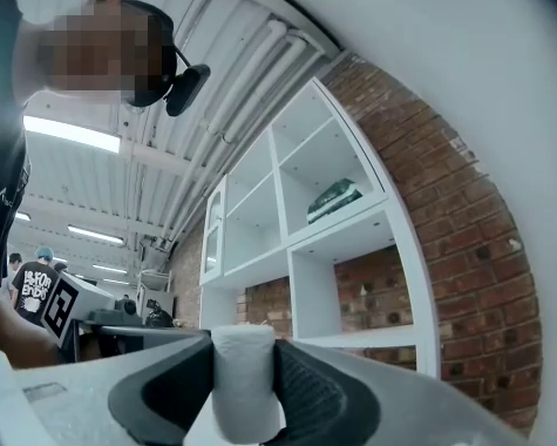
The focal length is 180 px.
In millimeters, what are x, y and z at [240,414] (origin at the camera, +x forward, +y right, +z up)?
(64, -16, -108)

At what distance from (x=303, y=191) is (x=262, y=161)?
44.5cm

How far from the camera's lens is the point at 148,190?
2549mm

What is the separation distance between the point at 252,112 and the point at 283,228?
1.33 meters

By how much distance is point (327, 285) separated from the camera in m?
0.57

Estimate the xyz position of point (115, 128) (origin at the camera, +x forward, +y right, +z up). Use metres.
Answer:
(1.508, -1.885, 1.253)

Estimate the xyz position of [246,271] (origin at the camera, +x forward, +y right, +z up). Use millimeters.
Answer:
(731, -134, -209)

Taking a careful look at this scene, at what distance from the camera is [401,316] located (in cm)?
48.8

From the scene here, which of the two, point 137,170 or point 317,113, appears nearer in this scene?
point 317,113

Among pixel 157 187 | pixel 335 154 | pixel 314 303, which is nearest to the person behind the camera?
pixel 314 303

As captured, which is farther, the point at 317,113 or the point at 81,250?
the point at 81,250

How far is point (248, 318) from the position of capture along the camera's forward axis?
1046mm

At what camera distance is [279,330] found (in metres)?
0.83

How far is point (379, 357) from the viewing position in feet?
1.56

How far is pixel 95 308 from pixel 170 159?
2.45m

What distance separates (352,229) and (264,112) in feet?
4.79

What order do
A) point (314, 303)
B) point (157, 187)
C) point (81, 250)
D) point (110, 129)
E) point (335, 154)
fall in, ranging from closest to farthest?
point (314, 303) → point (335, 154) → point (110, 129) → point (157, 187) → point (81, 250)

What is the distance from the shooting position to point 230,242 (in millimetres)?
900

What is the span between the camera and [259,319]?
96.5 centimetres

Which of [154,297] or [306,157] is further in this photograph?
[154,297]

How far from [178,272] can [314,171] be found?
319.0 cm

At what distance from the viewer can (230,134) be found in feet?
5.11

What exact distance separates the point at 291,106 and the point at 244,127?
0.91 m
